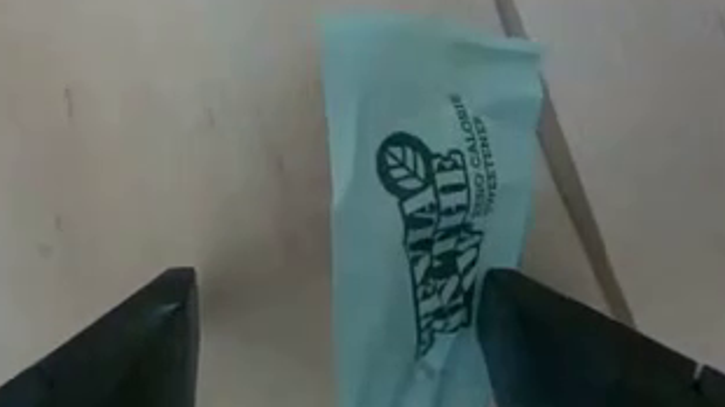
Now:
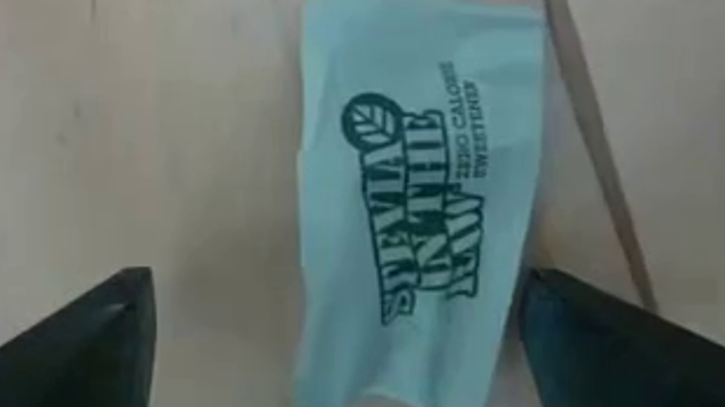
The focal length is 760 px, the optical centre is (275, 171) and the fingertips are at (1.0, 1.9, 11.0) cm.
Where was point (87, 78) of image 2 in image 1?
[64, 185]
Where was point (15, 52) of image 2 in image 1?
out of view
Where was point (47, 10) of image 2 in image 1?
[22, 112]
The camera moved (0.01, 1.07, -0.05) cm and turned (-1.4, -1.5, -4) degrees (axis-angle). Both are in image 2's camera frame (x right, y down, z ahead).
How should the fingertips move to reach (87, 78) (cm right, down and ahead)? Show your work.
Same point in image 1: (64, 185)
Lens distortion: small
With the camera's turn undone = (64, 185) rotated by (1.4, 1.5, 4) degrees = (85, 152)
Shift in y = 152 - 78 = 74 px
Pixels from centre = 152 - 171 = -19 px
Depth = (focal length * move down - pixels from centre * move ahead) / shift = (760 * 1.07 - (-19) * (-0.05)) / 74 = (813.2 - 0.95) / 74 = 812.25 / 74 = 11.0 cm
Right of the camera = (x - centre x) * depth / focal length = (87 - 275) * 11.0 / 760 = -2.7 cm
Down from the camera = (y - centre y) * depth / focal length = (78 - 171) * 11.0 / 760 = -1.3 cm
From the fingertips = (right, down, depth) - fingertips = (-2.7, -1.3, 11.0) - (1.0, 1.9, 11.0) = (-3.7, -3.2, 0.0) cm
Would the fingertips close on that exact spot? no
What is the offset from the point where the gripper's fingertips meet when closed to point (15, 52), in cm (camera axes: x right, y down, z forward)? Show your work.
Same point in image 1: out of view, so can't triangulate
Estimated depth ~ 11.4 cm
Right of the camera = (x - centre x) * depth / focal length = (15 - 275) * 11.4 / 760 = -3.9 cm
Down from the camera = (y - centre y) * depth / focal length = (52 - 171) * 11.4 / 760 = -1.8 cm
From the fingertips = (right, down, depth) - fingertips = (-3.9, -1.8, 11.4) - (1.0, 1.9, 11.0) = (-4.9, -3.7, 0.4) cm
Would the fingertips close on that exact spot? no
